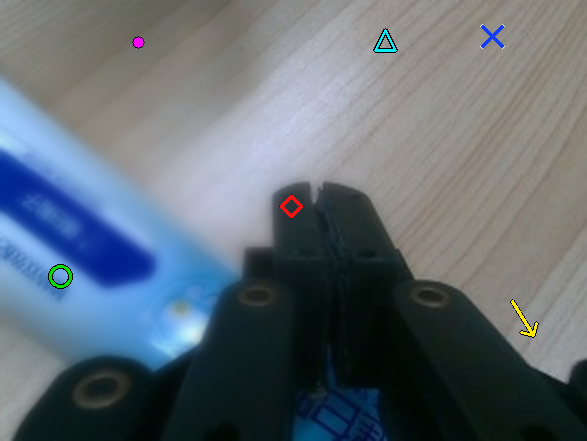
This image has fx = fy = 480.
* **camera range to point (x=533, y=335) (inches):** 5.2
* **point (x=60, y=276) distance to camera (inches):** 3.7
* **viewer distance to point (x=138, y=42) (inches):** 5.8
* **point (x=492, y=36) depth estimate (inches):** 6.5
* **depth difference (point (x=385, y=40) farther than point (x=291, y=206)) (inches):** 2.2
